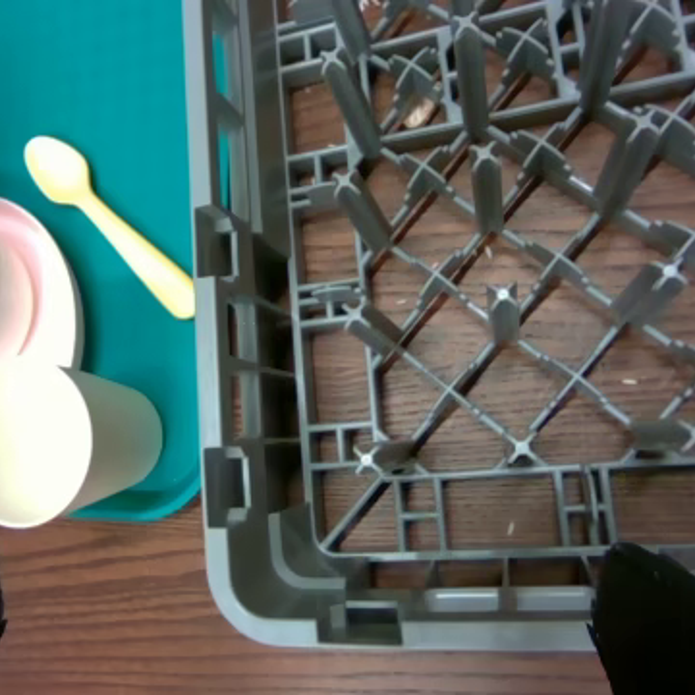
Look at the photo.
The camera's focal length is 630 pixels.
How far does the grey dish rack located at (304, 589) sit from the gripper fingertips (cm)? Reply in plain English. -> Measured from the fingertips, the grey dish rack located at (304, 589) is 17.0 cm away.
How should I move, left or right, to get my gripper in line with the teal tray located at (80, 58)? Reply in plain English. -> With respect to the fingers, the teal tray located at (80, 58) is located on the left.
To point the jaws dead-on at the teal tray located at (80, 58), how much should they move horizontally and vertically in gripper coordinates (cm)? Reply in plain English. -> To line the gripper up with the teal tray located at (80, 58) in its own frame, it should move 14.3 cm to the left and 7.2 cm up.
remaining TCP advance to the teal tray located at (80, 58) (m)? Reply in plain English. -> Along the tool axis, the teal tray located at (80, 58) sits beyond the tool tip by 0.373 m.
